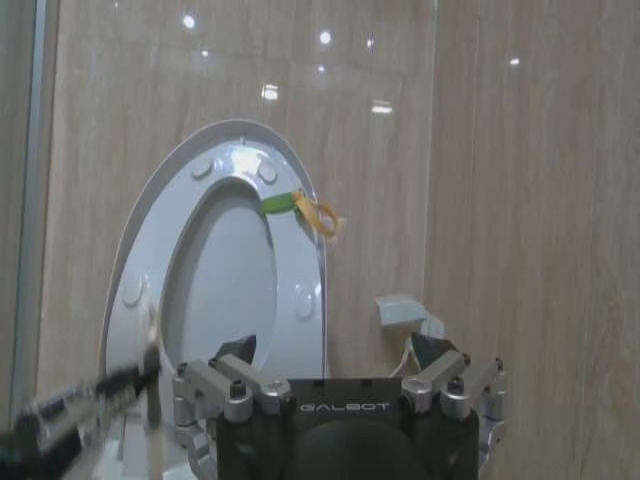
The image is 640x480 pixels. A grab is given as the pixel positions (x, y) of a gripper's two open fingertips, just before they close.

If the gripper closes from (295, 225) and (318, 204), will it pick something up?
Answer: Yes

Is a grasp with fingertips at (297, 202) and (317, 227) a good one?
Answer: No

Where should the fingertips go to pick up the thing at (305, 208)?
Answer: [[300, 227], [317, 206]]

